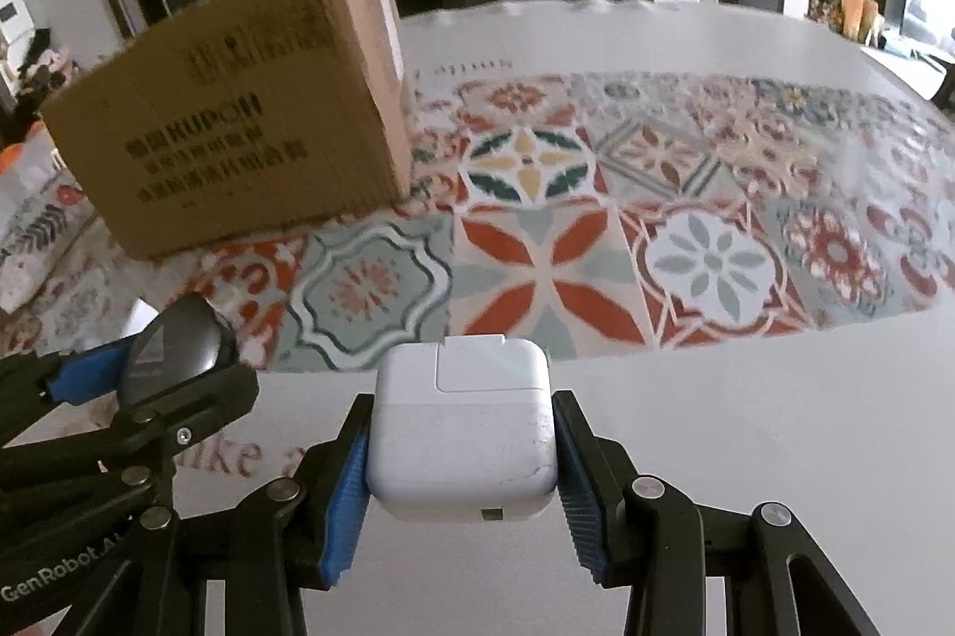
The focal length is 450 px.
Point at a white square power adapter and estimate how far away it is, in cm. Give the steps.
Position in the image: (463, 428)
Edges: (369, 432), (554, 426)
Size in the image = √((554 - 369)² + (432 - 426)²) = 185 px
Actual size ≈ 4.2 cm
Depth = focal length × actual size / size in the image = 450 × 4.2 / 185 = 10.2 cm
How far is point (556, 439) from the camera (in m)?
0.099
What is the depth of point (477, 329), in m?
0.203
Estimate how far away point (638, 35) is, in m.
0.425
